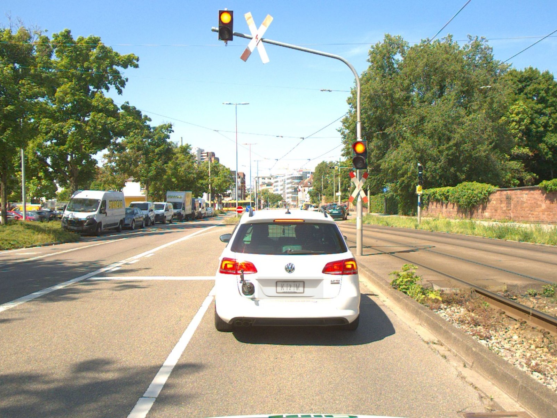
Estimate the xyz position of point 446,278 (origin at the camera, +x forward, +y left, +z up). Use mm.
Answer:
(10389, -3119, -1231)

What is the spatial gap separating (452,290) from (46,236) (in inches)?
818

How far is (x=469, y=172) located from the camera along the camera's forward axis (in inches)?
2174

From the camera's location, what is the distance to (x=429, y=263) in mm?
13140

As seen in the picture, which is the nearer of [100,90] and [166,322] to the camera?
[166,322]

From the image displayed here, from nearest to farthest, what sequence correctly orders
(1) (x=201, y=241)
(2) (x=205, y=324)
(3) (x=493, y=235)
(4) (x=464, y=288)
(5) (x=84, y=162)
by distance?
1. (2) (x=205, y=324)
2. (4) (x=464, y=288)
3. (3) (x=493, y=235)
4. (1) (x=201, y=241)
5. (5) (x=84, y=162)

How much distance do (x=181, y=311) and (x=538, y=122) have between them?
81017mm

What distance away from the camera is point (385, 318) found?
7.79m

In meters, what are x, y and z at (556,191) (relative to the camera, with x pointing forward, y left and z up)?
(28.88, -14.35, 0.86)

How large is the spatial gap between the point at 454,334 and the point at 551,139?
80.7 meters

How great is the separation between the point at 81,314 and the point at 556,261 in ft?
35.0

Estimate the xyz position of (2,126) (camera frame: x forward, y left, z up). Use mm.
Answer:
(26118, 12778, 3616)

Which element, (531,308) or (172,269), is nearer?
(531,308)

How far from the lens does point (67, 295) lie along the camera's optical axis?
962 centimetres

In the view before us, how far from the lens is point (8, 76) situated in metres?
25.0

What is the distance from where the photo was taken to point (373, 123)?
57.7 metres

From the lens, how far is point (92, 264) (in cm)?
1515

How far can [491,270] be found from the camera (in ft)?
38.0

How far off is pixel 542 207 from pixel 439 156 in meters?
28.5

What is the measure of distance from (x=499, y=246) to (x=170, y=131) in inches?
1755

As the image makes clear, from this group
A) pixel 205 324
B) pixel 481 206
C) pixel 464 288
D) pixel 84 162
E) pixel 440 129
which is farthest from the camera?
pixel 440 129

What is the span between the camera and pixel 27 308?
8567 millimetres
